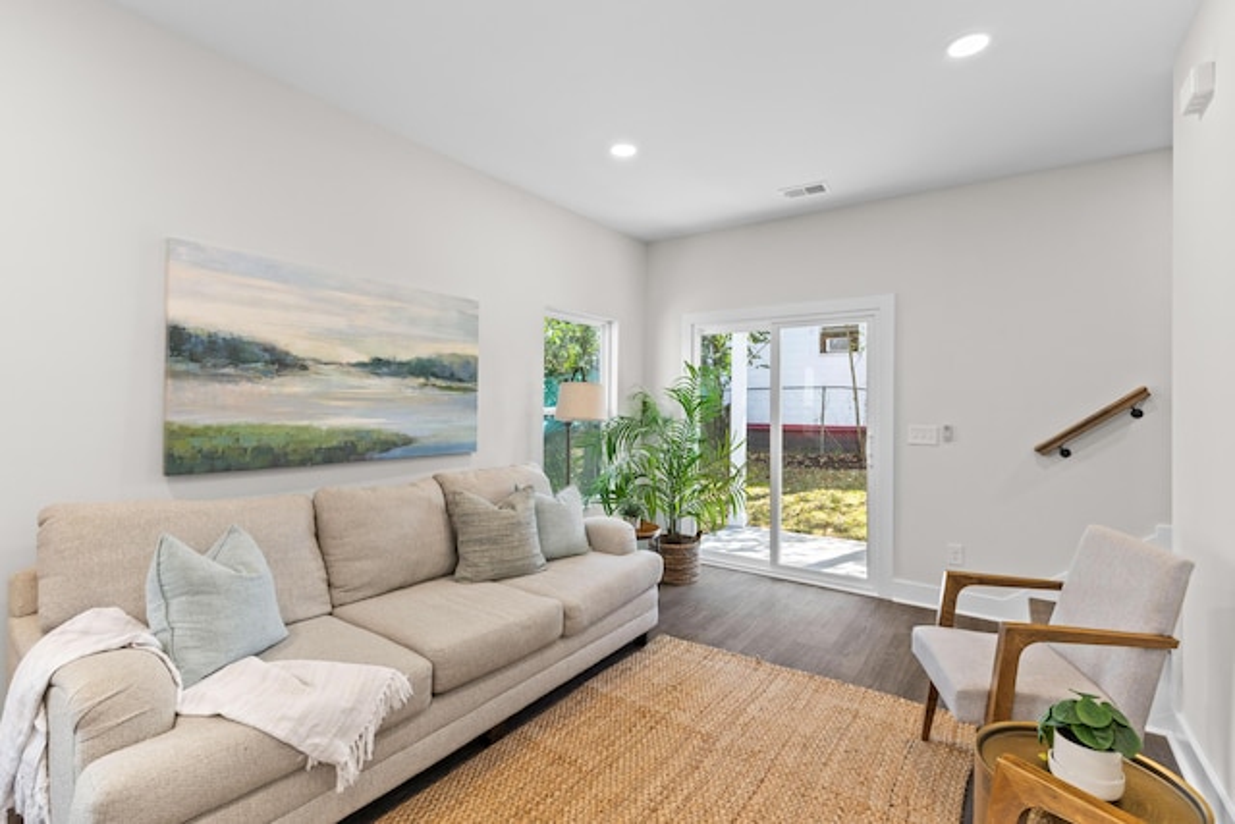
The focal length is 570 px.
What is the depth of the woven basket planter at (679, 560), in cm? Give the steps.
Edge pixels: (678, 534), (678, 586)
Actual span ≈ 37.7 cm
Span in pixels = 586 − 534 = 52 px
Depth = focal length × actual span ÷ span in pixels = 570 × 37.7 ÷ 52 = 413.2 cm
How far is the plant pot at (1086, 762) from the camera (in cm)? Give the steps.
Edge pixels: (1047, 755), (1125, 782)
Actual span ≈ 18.1 cm
Span in pixels = √((1125 − 1047)² + (782 − 755)²) = 83 px
Depth = focal length × actual span ÷ span in pixels = 570 × 18.1 ÷ 83 = 124.3 cm
